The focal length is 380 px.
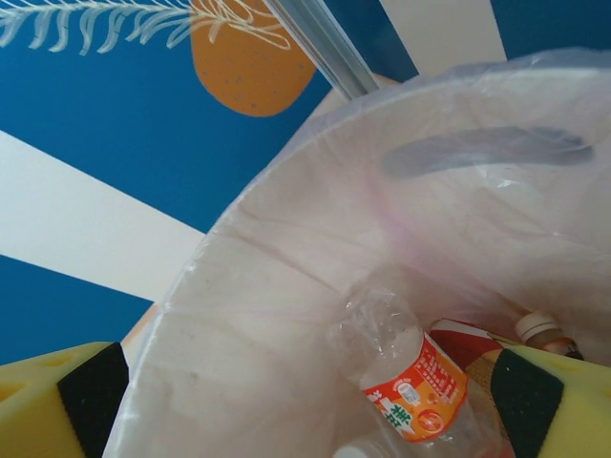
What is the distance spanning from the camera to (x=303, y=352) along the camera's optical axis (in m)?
0.234

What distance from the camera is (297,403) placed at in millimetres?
241

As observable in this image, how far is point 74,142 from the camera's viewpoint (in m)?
0.367

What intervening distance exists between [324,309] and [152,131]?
11.25 inches

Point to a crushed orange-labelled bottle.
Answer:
(412, 384)

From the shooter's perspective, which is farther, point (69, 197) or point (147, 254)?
point (147, 254)

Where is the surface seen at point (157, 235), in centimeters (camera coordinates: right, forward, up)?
(-18.2, 46.6, -0.8)

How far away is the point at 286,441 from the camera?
0.237 metres

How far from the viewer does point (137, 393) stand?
17.4 cm

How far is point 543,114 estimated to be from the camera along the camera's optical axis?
13.0cm

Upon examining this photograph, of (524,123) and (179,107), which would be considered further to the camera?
(179,107)

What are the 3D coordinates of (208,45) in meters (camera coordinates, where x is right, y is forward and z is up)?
(-0.096, 0.377, 0.186)

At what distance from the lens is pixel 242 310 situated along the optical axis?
19.9 cm

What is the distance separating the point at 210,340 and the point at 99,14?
30.5cm

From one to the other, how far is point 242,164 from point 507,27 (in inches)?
12.75

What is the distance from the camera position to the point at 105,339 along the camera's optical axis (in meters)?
0.514

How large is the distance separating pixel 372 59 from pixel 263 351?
337 millimetres

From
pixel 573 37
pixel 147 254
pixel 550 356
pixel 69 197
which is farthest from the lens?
pixel 147 254
